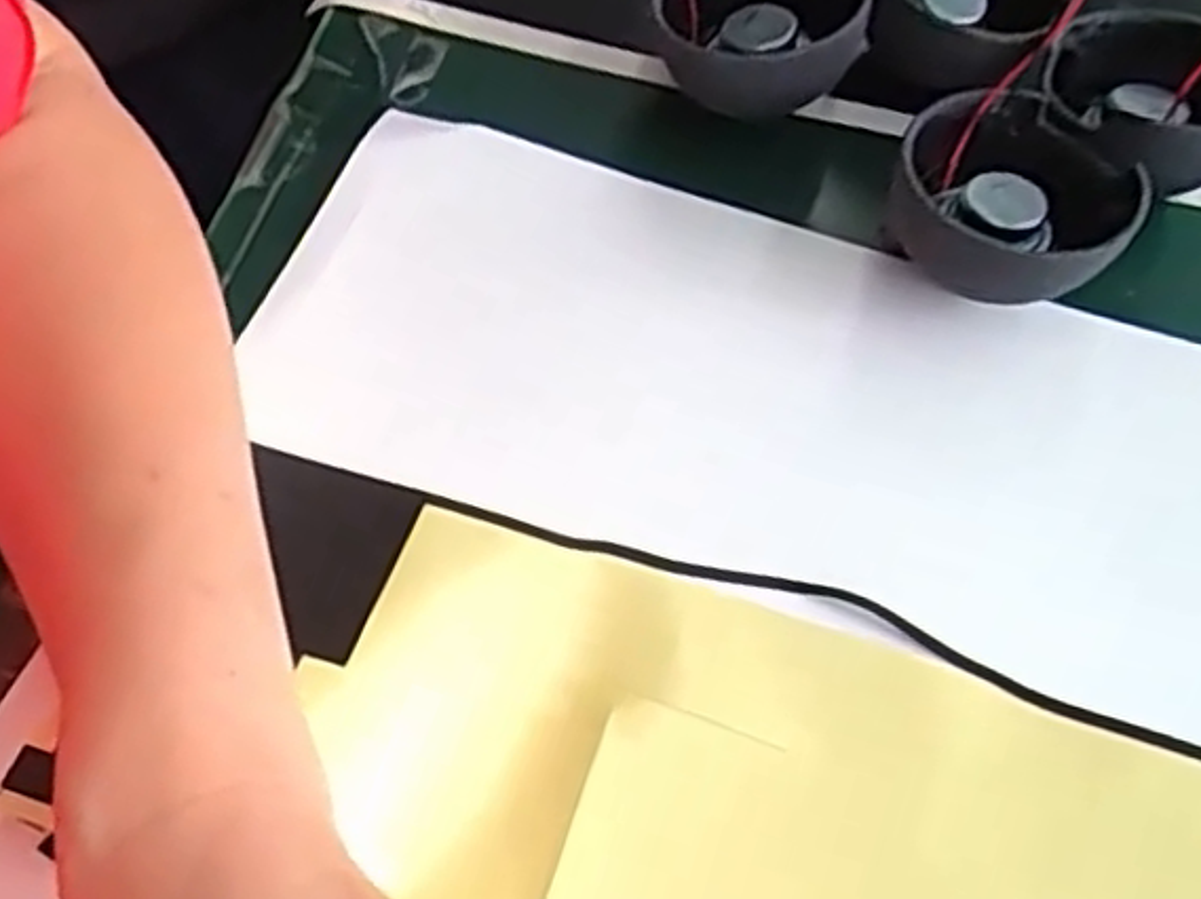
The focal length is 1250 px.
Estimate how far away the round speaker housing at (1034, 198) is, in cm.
34.3
